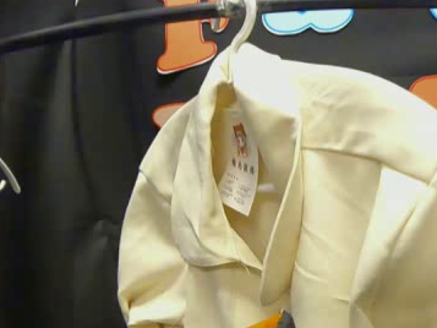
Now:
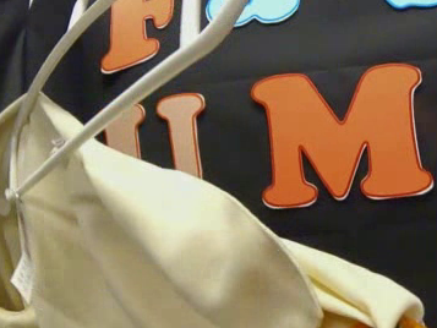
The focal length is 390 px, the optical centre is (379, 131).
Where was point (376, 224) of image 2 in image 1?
hidden
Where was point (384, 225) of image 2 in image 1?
hidden
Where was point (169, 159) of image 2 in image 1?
hidden
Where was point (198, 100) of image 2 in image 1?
hidden
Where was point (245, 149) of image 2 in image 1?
hidden
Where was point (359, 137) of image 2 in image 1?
hidden
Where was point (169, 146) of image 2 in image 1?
hidden
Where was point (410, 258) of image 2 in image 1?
out of view
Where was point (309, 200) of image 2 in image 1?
hidden
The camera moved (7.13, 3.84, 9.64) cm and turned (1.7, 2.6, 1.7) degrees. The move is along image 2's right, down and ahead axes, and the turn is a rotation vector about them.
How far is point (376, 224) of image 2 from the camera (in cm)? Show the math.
In image 1: hidden, so can't triangulate
Depth by eye ≈ 81.1 cm
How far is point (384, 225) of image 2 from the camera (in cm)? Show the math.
In image 1: hidden, so can't triangulate
Depth by eye ≈ 81.0 cm
